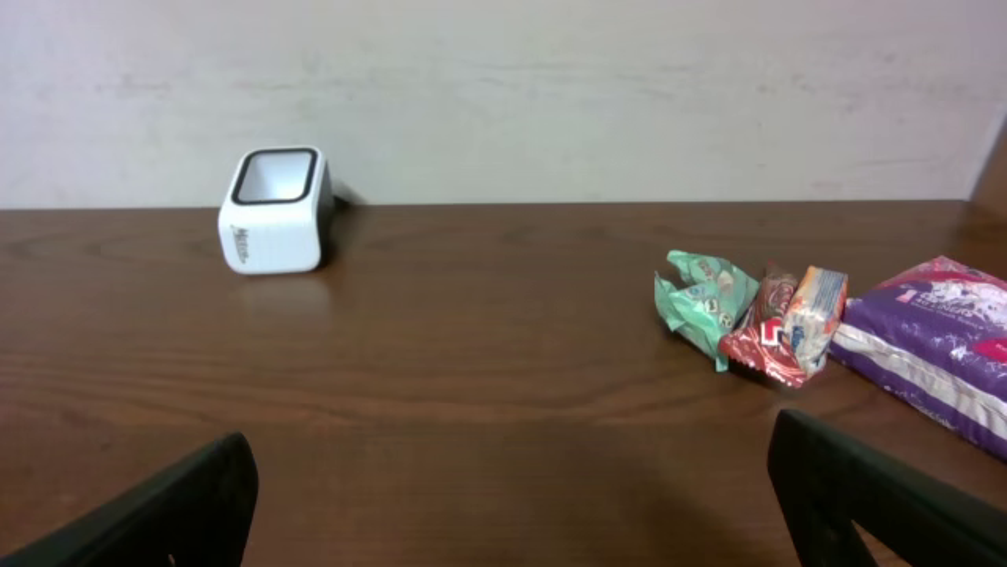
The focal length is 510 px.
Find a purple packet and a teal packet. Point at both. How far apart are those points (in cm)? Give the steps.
Purple packet: at (936, 355), depth ≈ 30.0 cm
Teal packet: at (704, 300), depth ≈ 36.1 cm
Gap across the image ≈ 11.8 cm
Depth gap = 36.1 - 30.0 = 6.1 cm
Straight-line distance = sqrt(gap across the image^2 + depth gap^2) = sqrt(11.8^2 + 6.1^2) = 13.3 cm
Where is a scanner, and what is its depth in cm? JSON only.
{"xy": [279, 208], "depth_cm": 45.0}
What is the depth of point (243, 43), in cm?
52.7
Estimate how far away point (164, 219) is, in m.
0.59
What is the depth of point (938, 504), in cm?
6.2
